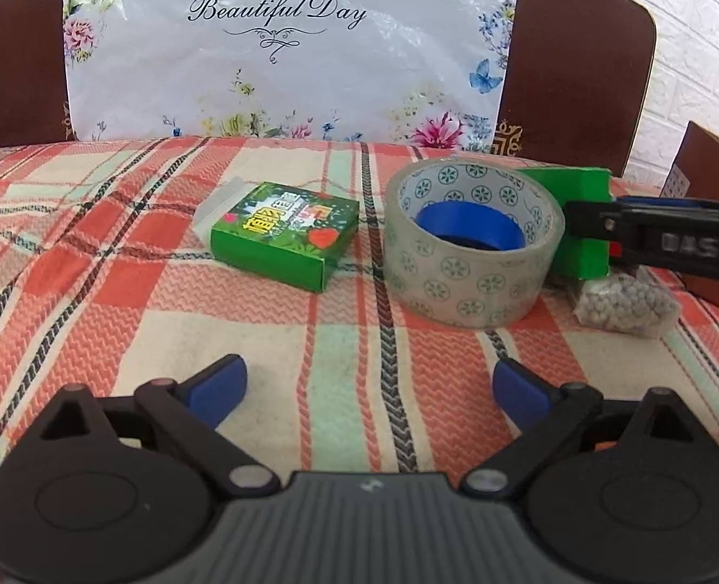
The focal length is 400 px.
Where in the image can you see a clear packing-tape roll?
(475, 250)

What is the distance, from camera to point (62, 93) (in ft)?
1.003

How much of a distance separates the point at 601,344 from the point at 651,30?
1.397 feet

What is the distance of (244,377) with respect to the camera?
132 millimetres

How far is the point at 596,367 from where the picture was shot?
163mm

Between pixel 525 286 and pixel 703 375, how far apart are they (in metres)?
0.133

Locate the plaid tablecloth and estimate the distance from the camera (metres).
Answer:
(112, 256), 0.184 metres

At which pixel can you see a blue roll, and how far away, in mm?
[469, 224], 195 mm

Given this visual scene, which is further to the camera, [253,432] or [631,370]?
[631,370]

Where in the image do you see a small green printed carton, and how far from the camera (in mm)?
(284, 239), 178 mm

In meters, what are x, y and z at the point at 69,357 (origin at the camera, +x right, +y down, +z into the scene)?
(-0.119, 0.029, 0.132)

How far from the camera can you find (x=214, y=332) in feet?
0.513

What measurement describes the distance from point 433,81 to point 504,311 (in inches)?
10.93

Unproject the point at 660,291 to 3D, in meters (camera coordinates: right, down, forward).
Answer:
(0.165, 0.002, 0.176)

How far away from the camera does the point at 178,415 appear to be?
0.079 metres

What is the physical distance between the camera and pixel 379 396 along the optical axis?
0.142 m

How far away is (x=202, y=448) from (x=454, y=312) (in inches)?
5.03

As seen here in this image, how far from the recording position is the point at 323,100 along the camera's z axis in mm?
354

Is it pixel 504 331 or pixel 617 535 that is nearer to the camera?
pixel 617 535

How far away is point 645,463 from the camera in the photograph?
0.055 meters

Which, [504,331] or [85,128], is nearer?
[504,331]
